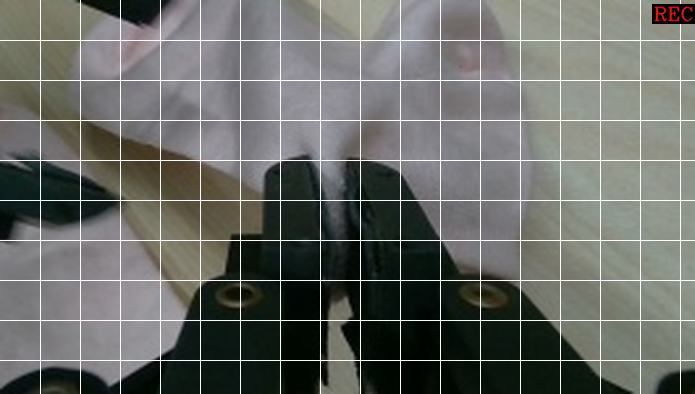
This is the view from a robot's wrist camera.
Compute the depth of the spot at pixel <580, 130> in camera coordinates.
166 millimeters
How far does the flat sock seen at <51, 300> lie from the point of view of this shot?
175 millimeters
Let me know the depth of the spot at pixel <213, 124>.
136 millimeters
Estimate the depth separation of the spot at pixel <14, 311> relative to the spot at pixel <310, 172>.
80 millimeters
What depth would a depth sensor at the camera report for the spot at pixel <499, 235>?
148 millimeters
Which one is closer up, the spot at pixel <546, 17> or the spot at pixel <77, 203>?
the spot at pixel <77, 203>
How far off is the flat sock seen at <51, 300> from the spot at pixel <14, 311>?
13 millimeters
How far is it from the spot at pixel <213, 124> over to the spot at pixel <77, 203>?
37 millimeters
